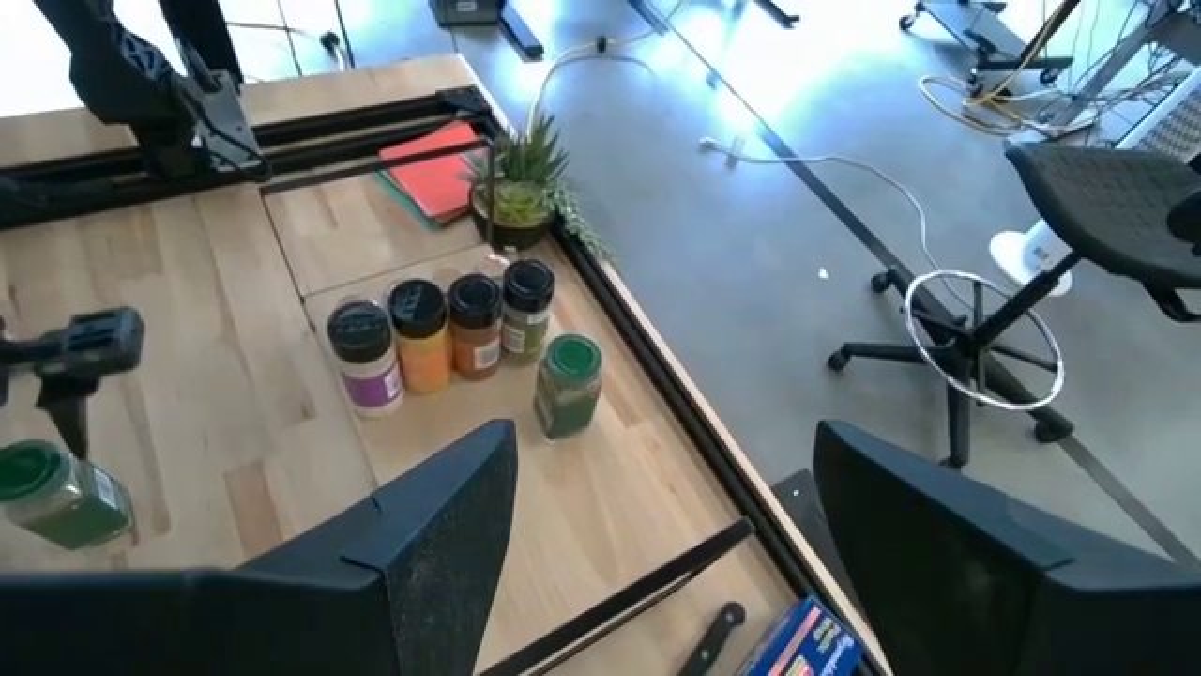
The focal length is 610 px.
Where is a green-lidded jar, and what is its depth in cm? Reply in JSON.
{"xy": [64, 500], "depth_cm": 40.6}
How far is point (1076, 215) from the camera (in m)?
1.213
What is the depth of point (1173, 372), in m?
1.995
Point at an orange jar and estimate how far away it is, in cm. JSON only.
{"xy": [415, 299], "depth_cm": 47.9}
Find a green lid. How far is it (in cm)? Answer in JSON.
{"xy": [30, 459], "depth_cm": 39.2}
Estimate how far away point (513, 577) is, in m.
0.481
